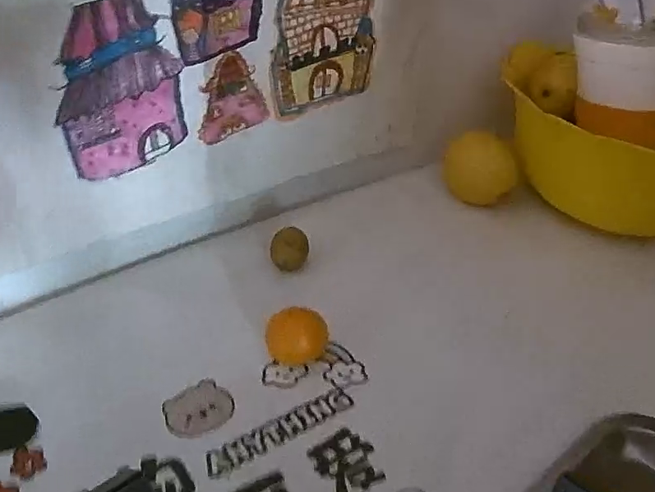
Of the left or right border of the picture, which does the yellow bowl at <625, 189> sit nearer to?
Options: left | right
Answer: right
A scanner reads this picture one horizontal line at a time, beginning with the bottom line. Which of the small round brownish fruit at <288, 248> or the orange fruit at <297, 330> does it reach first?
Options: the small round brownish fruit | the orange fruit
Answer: the orange fruit
